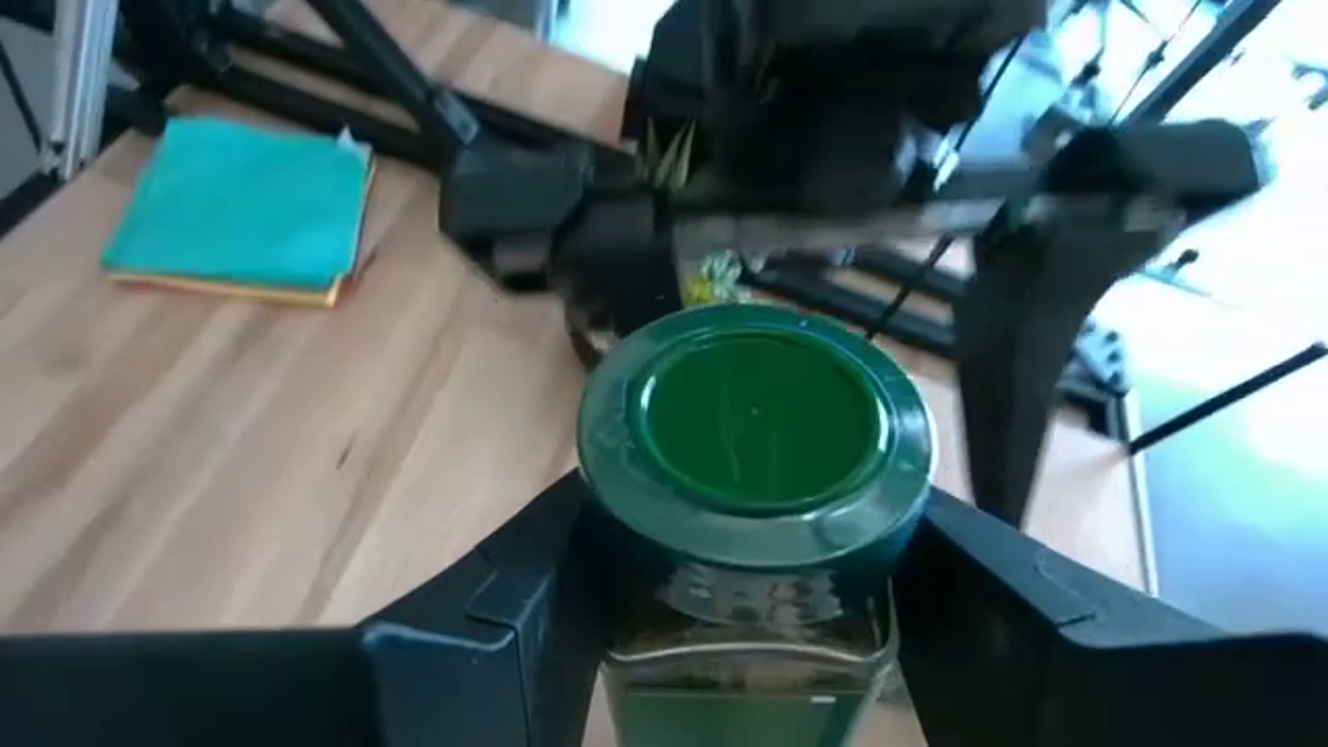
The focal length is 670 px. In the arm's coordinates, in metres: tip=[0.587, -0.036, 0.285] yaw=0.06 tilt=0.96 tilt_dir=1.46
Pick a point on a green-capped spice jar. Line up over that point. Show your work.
Green-capped spice jar: pixel (754, 428)
Spot straight below the gripper: (740, 488)
Error right in the image ≈ -0.008 m (measured in the arm's xy plane; from this camera angle, the point appears right of the landing spot)
Error up in the image ≈ -0.006 m (measured in the arm's xy plane; from this camera angle, the point appears above the landing spot)
Image right, in the arm's axes = (cos(yaw), sin(yaw)) = (cos(0.06), sin(0.06)) = (0.998, 0.060)
Image up, in the arm's axes = (-sin(yaw), cos(yaw)) = (-0.060, 0.998)
Move = error right × image right + error up × image up = -0.008 × (0.998, 0.060) + (-0.006) × (-0.060, 0.998) = (-0.008, -0.006) m
Goal = tip + move = (0.587, -0.036) + (-0.008, -0.006) = (0.579, -0.042) m
Length of the move = √((-0.008)² + (-0.006)²) = 0.010 m
Lined up before the move (within 0.02 m)? 0.010 < 0.02, so yes
